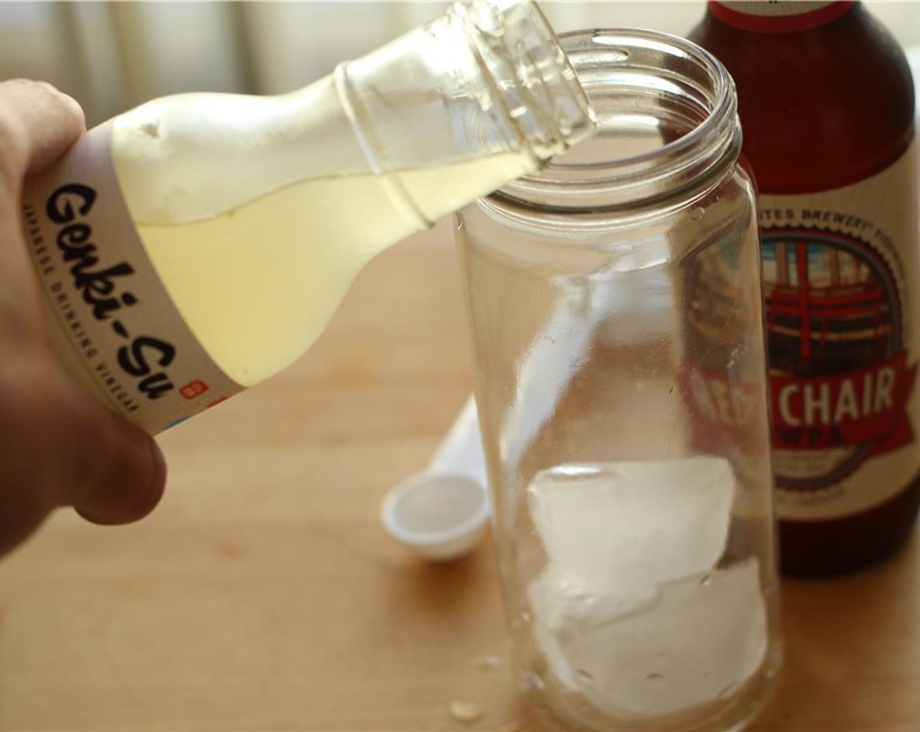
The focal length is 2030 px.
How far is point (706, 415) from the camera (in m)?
0.449
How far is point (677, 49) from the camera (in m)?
0.424
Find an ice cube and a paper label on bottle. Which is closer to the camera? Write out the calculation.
Ice cube: at (655, 640), depth ≈ 45.6 cm
Paper label on bottle: at (113, 295), depth ≈ 37.2 cm
Comparison: 37.2 < 45.6
Closer: paper label on bottle
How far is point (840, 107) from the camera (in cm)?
44.3
